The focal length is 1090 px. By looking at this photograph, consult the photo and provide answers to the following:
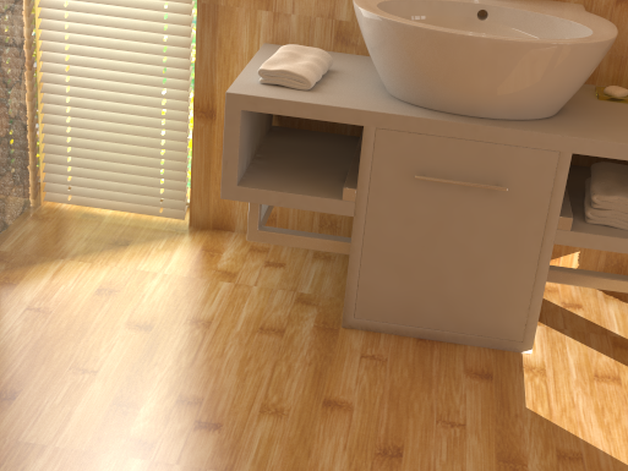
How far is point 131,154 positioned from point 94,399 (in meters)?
1.01

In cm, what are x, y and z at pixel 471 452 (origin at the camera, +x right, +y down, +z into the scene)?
(34, 46, 228)

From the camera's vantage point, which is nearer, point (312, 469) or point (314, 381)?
point (312, 469)

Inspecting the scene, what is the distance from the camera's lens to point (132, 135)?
3142 millimetres

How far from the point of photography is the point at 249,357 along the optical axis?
2.56m

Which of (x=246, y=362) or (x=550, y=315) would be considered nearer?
(x=246, y=362)

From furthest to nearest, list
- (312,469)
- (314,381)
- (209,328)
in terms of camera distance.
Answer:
(209,328), (314,381), (312,469)

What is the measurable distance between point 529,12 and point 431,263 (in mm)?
673

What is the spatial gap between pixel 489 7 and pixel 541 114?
0.35 metres

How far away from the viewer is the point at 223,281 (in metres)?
2.92

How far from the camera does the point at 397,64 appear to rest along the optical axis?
252 centimetres

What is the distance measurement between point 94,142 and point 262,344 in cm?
93

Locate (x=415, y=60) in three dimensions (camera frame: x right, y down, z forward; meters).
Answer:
(0.23, -0.39, 2.48)

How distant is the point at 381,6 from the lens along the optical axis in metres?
2.65

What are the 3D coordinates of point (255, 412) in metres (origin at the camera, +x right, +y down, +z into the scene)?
(-0.13, 0.39, 2.35)

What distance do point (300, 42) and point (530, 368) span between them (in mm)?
1079

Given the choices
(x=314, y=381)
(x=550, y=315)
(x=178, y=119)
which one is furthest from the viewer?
(x=178, y=119)

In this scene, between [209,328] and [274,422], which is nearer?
[274,422]

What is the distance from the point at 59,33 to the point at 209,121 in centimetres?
48

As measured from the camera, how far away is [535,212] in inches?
100

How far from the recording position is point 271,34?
2986mm

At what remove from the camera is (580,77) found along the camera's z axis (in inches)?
98.9

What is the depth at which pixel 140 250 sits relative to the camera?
3059 mm
